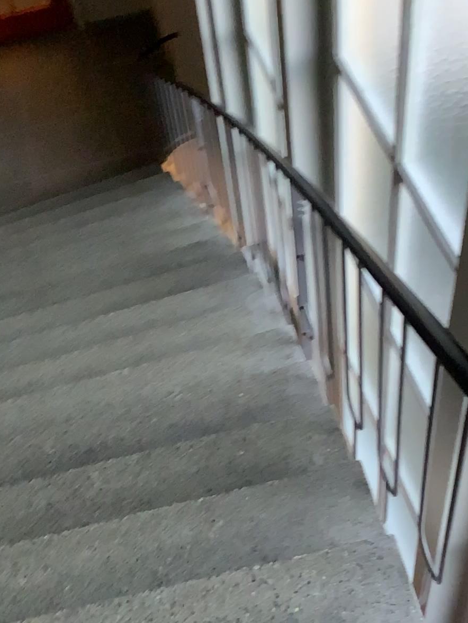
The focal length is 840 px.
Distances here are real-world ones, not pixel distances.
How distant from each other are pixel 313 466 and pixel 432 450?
0.81 m

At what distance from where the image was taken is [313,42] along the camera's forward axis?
3.17 metres

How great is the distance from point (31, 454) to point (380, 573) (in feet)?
4.56

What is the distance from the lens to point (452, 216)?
251cm

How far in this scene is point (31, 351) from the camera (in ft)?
12.6

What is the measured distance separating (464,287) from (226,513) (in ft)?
3.42

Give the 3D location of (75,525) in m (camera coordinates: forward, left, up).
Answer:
(2.56, 0.48, -0.65)

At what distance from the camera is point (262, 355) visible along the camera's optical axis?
3.34 m

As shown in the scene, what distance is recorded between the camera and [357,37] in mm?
2997

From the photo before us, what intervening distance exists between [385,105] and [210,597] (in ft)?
5.61

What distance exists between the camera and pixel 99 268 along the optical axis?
15.4 ft

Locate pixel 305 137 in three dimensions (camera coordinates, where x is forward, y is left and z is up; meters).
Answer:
(3.59, -0.31, 0.74)

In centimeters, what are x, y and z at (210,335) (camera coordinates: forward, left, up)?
(360, 10, -10)

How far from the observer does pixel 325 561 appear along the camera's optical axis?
7.09ft

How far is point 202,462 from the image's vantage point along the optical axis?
2721mm

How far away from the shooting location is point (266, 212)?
3897 millimetres
